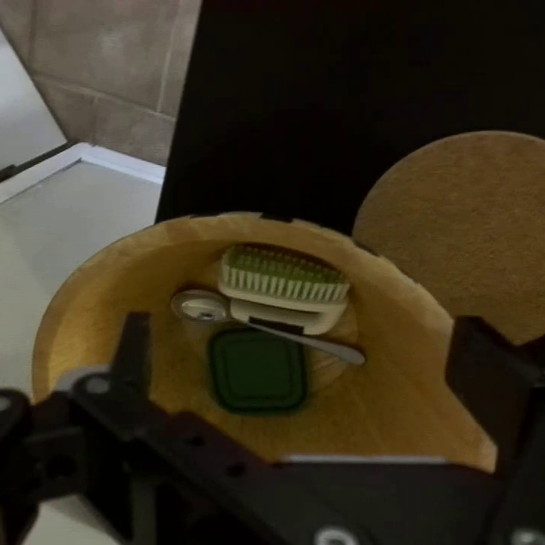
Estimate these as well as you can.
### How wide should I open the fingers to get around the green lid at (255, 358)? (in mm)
Approx. 83 mm

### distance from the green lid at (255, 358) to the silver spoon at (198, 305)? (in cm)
Approx. 7.2 cm

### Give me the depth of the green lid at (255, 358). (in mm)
Approx. 499 mm

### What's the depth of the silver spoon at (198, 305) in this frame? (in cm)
Approx. 48.5 cm

